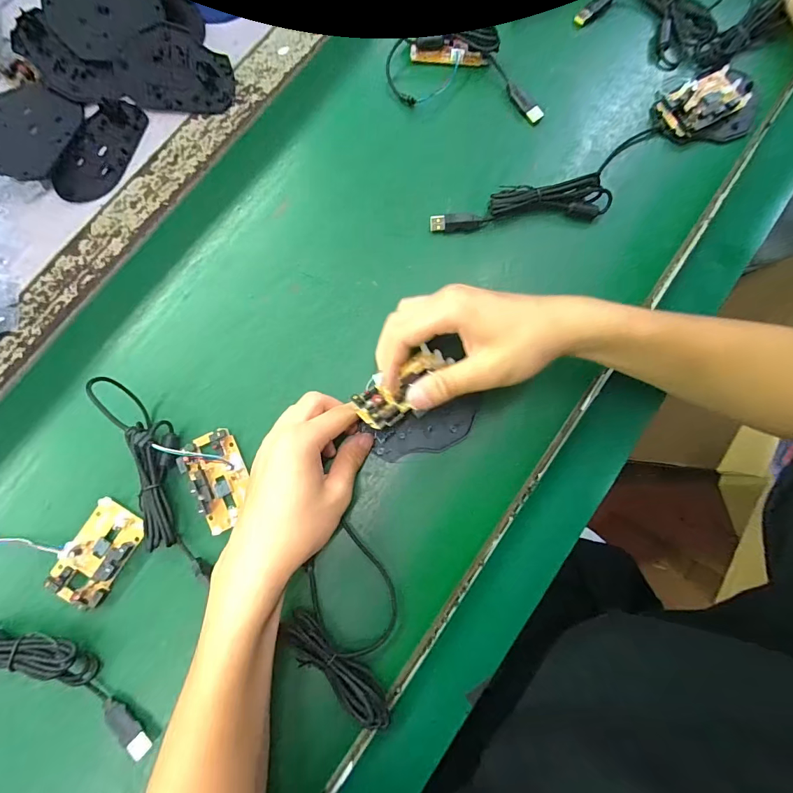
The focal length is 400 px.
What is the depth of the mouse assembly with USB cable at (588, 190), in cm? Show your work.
Opposite edges: (435, 233), (739, 72)
Real size ~ 32.2 cm
Size in pixels = sqrt((739 - 435)**2 + (233 - 72)**2) = 344 px
Depth = focal length * real size / size in pixels = 400 * 32.2 / 344 = 37.4 cm
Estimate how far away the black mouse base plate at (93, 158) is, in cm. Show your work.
Opposite edges: (132, 104), (67, 202)
Real size ~ 10.9 cm
Size in pixels = sqrt((132 - 67)**2 + (202 - 104)**2) = 118 px
Depth = focal length * real size / size in pixels = 400 * 10.9 / 118 = 36.9 cm
